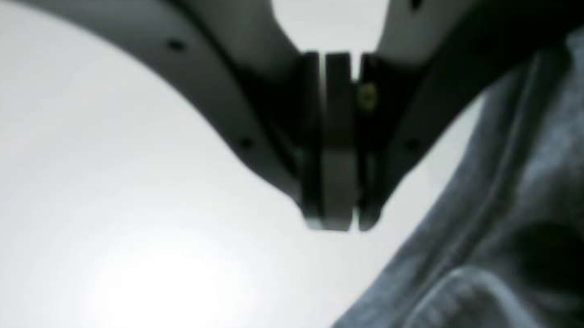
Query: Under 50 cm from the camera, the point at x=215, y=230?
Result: yep
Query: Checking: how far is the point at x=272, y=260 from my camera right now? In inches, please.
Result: approximately 7.8 in
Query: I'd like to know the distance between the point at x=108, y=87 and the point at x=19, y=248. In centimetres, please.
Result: approximately 10.3 cm
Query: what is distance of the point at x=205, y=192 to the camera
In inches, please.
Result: approximately 8.8 in
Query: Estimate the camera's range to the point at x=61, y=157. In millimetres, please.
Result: approximately 267 mm
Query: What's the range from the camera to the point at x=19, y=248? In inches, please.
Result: approximately 9.7 in
